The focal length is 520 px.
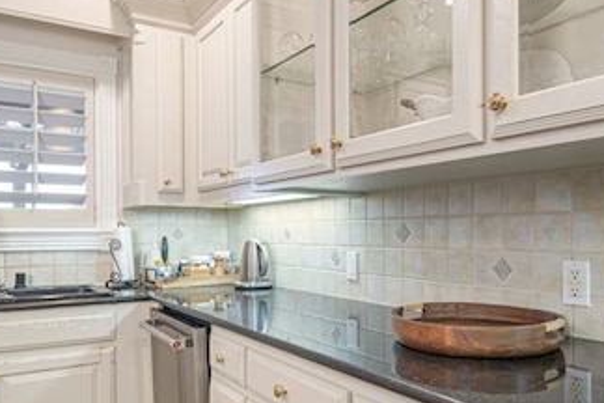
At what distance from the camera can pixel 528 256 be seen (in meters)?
1.34

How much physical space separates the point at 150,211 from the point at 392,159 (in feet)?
6.33

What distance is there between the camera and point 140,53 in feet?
8.79

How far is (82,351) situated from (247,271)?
2.55 feet

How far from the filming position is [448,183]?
159 centimetres

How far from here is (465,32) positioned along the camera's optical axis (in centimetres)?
107

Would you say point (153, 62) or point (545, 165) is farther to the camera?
point (153, 62)

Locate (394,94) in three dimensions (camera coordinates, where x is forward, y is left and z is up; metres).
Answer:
(1.40, -0.25, 0.28)

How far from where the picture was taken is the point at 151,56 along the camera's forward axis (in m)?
2.69

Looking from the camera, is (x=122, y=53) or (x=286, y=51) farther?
(x=122, y=53)

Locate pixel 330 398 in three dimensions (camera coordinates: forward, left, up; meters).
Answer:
(1.12, -0.07, -0.44)

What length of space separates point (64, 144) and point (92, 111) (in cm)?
23

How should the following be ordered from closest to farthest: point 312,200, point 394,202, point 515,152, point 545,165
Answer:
point 515,152 < point 545,165 < point 394,202 < point 312,200

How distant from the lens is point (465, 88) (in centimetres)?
107

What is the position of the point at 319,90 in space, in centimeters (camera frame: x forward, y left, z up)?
(155, -6, 31)

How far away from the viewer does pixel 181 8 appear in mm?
2739

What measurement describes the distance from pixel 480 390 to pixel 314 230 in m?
1.42

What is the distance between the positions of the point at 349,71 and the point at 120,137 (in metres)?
1.81

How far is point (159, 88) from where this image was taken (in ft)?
8.82

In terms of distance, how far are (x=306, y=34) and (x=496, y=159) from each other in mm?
849

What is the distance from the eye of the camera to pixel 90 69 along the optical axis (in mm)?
2886

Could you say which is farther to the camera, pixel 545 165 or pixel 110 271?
pixel 110 271

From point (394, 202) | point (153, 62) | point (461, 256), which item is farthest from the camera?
point (153, 62)
